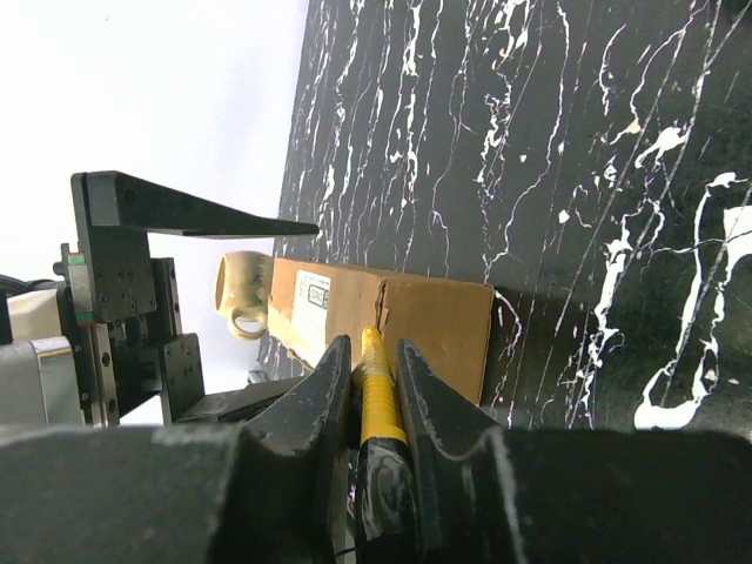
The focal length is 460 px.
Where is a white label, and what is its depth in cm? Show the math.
Location: (311, 287)
Opposite edges: (308, 342), (312, 274)
Size in the image = √((312 - 308)² + (342 - 274)²) = 68 px
True size ≈ 4.9 cm
Distance from the camera = focal length · true size / size in the image = 460 · 4.9 / 68 = 33.1 cm
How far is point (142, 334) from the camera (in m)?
0.240
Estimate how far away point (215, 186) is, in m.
0.769
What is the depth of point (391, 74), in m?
0.423
